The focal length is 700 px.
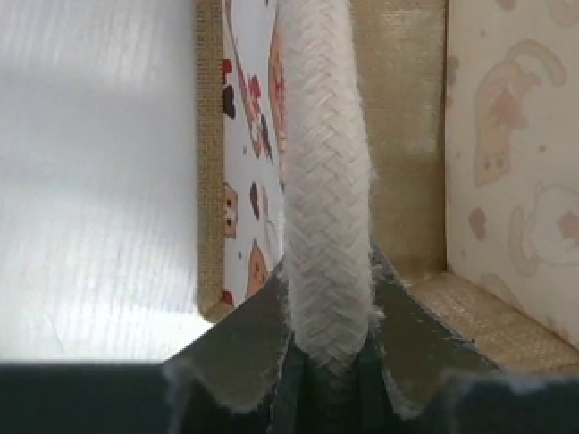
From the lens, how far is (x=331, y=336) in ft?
0.29

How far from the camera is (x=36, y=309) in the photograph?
0.32m

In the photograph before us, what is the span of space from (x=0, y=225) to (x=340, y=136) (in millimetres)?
258

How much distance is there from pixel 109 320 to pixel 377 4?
19.5 centimetres

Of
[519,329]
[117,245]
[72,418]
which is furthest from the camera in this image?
[117,245]

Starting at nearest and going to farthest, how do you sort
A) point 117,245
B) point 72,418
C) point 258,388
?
1. point 72,418
2. point 258,388
3. point 117,245

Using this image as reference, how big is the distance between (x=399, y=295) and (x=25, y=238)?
9.71 inches

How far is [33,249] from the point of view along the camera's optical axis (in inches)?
12.43

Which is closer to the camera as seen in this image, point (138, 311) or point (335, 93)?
point (335, 93)

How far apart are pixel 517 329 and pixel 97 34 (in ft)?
0.71

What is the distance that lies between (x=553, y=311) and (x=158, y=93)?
19.3 centimetres

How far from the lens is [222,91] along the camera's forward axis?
31.7 cm

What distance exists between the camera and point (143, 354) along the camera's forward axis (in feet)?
1.13

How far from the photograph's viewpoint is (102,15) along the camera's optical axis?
29.9 cm

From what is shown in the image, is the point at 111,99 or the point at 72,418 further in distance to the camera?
the point at 111,99

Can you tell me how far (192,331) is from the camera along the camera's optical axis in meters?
0.35

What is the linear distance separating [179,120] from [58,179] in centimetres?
5.8

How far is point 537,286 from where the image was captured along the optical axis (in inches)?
11.46

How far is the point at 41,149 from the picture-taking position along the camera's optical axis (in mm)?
306

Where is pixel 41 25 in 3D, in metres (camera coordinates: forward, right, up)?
(0.293, -0.103, 0.080)

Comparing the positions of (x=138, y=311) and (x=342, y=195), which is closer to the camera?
(x=342, y=195)

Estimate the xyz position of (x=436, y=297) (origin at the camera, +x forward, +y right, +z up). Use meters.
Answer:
(0.326, 0.069, -0.037)

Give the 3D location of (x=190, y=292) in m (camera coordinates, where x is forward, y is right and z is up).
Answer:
(0.342, -0.047, -0.035)
